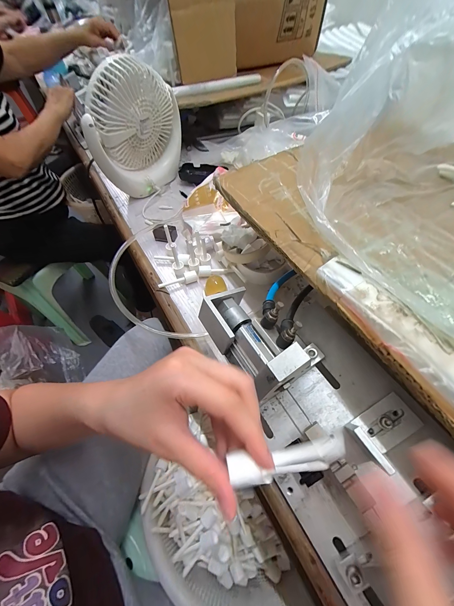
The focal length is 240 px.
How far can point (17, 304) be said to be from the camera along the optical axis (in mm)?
1117

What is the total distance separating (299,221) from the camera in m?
0.29

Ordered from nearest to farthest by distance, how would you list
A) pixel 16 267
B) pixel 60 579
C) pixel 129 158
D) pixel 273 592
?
pixel 60 579 < pixel 273 592 < pixel 129 158 < pixel 16 267

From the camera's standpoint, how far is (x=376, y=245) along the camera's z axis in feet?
0.84

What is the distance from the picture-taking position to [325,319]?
0.970 ft

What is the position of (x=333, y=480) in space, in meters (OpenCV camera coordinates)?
(0.104, 0.172, 0.237)

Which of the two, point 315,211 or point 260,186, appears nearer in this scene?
point 315,211

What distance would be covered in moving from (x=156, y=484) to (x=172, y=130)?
0.67 metres

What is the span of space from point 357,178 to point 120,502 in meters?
0.56

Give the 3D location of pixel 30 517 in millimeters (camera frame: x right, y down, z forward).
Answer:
(-182, 198, 226)

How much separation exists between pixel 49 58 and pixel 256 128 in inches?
27.82

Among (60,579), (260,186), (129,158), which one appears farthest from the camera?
(129,158)

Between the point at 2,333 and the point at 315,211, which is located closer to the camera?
the point at 315,211

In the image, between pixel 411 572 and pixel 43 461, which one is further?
pixel 43 461

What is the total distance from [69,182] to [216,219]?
32.99 inches

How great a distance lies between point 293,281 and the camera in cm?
40.6

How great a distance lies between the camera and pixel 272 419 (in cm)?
27.3

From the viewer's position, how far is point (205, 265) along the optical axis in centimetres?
41.6

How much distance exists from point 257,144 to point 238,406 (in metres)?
0.60

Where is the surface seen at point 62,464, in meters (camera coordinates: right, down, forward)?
(-0.223, 0.219, 0.331)

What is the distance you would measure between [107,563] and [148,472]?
11.0 centimetres

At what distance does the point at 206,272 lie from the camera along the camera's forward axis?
413 millimetres

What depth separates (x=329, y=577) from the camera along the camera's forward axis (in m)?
0.21
